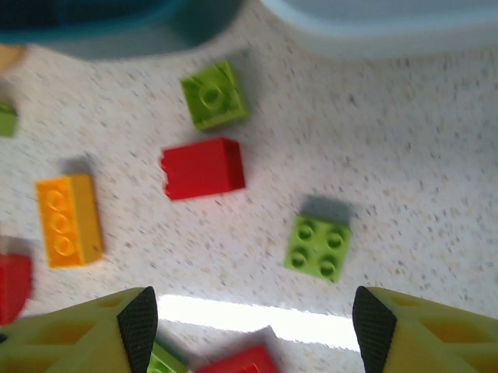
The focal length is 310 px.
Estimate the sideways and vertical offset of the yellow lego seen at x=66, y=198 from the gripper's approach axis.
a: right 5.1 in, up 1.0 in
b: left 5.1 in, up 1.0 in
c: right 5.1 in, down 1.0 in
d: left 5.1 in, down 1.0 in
d: left 5.1 in, down 1.0 in
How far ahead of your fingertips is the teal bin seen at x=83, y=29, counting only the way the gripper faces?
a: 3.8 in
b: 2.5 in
a: 3.8 in
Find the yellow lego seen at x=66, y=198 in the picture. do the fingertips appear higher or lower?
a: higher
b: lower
b: lower
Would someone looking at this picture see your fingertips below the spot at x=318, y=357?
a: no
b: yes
a: no
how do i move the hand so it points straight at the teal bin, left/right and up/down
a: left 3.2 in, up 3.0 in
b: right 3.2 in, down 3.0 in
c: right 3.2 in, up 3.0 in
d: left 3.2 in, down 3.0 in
a: left 3.2 in, up 3.0 in
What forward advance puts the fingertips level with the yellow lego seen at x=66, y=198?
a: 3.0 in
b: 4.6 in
b: 4.6 in
